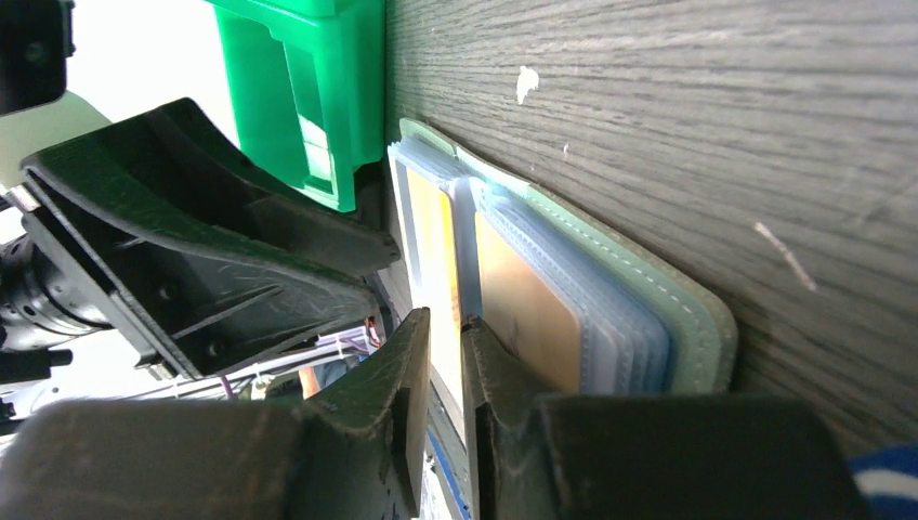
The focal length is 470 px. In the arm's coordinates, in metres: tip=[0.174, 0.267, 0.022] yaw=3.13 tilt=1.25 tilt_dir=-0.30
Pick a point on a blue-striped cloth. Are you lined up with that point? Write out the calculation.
Blue-striped cloth: at (884, 470)
Going straight down, the gripper lands at: (491, 311)
Error right in the image: about 0.096 m
Error up in the image: about 0.055 m, after correcting for the viewing angle (in raw pixels, the point is below the landing spot)
Image right, in the arm's axes = (cos(yaw), sin(yaw)) = (cos(3.13), sin(3.13)) = (-1.000, 0.012)
Image up, in the arm's axes = (-sin(yaw), cos(yaw)) = (-0.012, -1.000)
Move = error right * image right + error up * image up = 0.096 * (-1.000, 0.012) + 0.055 * (-0.012, -1.000) = (-0.097, -0.054) m
Target = tip + move = (0.174, 0.267) + (-0.097, -0.054) = (0.077, 0.213) m
Length of the move = sqrt((-0.097)^2 + (-0.054)^2) = 0.111 m
Lined up (within 0.02 m)? 0.111 >= 0.02, so no
